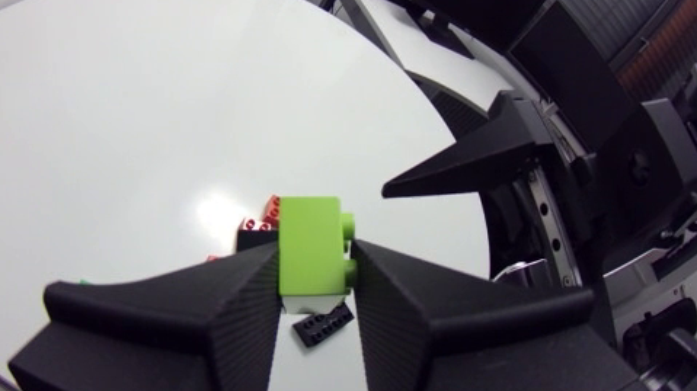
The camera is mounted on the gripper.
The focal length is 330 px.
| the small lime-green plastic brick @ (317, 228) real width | 2.1 centimetres |
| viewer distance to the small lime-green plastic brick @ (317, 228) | 11.0 centimetres |
